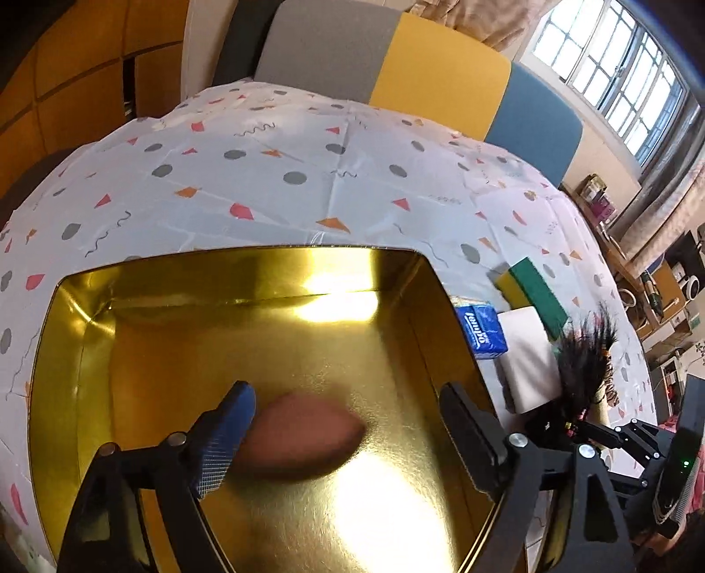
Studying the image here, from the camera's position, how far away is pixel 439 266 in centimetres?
26.8

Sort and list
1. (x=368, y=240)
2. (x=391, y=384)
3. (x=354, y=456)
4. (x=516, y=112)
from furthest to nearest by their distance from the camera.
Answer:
1. (x=516, y=112)
2. (x=368, y=240)
3. (x=391, y=384)
4. (x=354, y=456)

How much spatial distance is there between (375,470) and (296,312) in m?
0.125

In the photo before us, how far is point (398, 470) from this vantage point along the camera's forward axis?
155 mm

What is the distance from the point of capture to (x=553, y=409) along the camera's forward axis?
0.611 feet

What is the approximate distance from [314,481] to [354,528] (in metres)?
0.042

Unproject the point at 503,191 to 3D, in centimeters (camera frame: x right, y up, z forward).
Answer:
(33.6, 24.8, 46.9)

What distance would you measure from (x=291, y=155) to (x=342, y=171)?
0.237 feet

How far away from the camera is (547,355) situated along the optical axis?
0.671 ft

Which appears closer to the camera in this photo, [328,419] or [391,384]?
[328,419]

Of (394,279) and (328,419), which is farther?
(394,279)

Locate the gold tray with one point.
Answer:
(79, 353)

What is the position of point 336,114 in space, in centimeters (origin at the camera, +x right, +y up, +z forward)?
(-1.8, 37.1, 42.4)

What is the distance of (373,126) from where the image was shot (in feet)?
1.363

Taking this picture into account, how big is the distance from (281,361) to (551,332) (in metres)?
0.278

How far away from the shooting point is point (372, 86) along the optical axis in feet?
1.957

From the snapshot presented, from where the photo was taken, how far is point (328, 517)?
5.08 inches

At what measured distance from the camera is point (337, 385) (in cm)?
17.8
